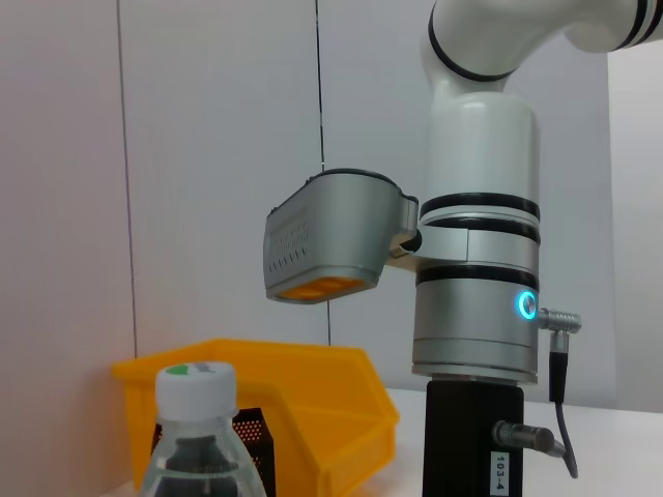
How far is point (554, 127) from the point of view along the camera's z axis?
2.729ft

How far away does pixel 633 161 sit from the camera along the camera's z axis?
221.1 cm

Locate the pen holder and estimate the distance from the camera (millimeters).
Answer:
(250,429), 440 millimeters

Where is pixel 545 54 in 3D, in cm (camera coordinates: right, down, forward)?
(28.9, -25.9, 83.3)

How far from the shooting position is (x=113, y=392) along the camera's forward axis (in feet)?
1.948

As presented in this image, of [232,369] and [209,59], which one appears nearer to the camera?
[232,369]

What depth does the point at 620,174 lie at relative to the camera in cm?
222.0

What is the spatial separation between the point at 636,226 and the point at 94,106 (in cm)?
207.8

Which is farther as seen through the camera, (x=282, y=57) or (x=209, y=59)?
(x=282, y=57)

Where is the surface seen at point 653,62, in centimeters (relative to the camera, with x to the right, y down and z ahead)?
(112.7, -65.1, 218.7)

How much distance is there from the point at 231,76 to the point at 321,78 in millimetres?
227

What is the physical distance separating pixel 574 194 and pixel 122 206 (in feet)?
1.843

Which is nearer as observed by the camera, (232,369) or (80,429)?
(232,369)

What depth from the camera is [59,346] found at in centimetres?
54.1

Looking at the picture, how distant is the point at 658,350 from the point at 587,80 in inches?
67.80

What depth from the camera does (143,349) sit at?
24.78 inches

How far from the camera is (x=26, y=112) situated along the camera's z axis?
52.0cm

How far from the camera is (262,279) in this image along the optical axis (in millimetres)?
823

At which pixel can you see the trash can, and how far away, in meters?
(301, 398), 0.614 meters
